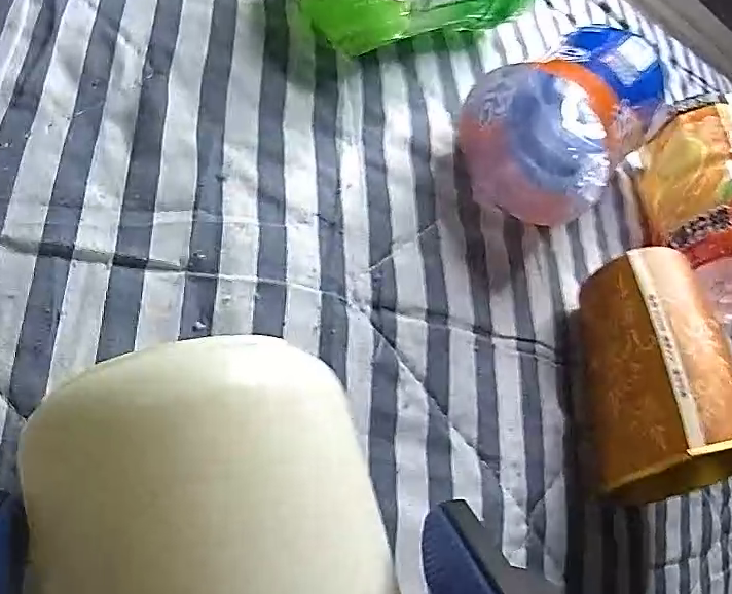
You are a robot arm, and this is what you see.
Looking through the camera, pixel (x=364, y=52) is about 26.5 centimeters away.
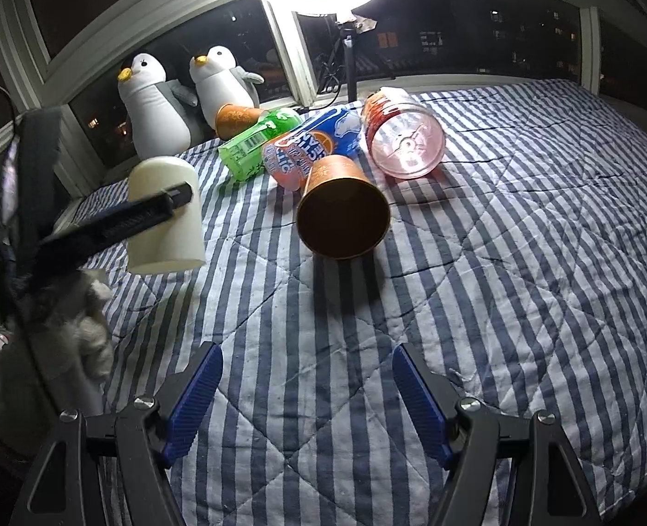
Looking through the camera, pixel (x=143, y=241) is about 19.7 centimeters away.
